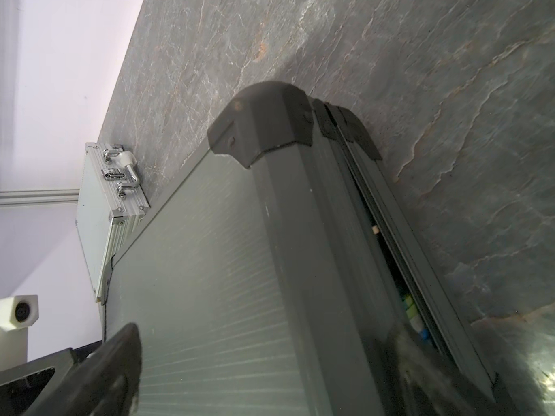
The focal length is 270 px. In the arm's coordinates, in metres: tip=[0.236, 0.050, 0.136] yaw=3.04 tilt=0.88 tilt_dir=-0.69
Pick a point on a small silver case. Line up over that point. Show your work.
Small silver case: at (107, 202)
Going straight down, the gripper lands at: (283, 329)
Offset right in the picture ≈ -0.415 m
Offset up in the picture ≈ 0.019 m
Picture right, in the arm's axes = (cos(yaw), sin(yaw)) = (cos(3.04), sin(3.04)) = (-0.995, 0.101)
Picture up, in the arm's axes = (-sin(yaw), cos(yaw)) = (-0.101, -0.995)
Move = offset right × picture right + offset up × picture up = -0.415 × (-0.995, 0.101) + 0.019 × (-0.101, -0.995) = (0.411, -0.061) m
Target = tip + move = (0.236, 0.050) + (0.411, -0.061) = (0.647, -0.011) m
Length of the move = √(0.411² + (-0.061)²) = 0.416 m
Already lined up (within 0.02 m)? 0.416 ≥ 0.02, so no
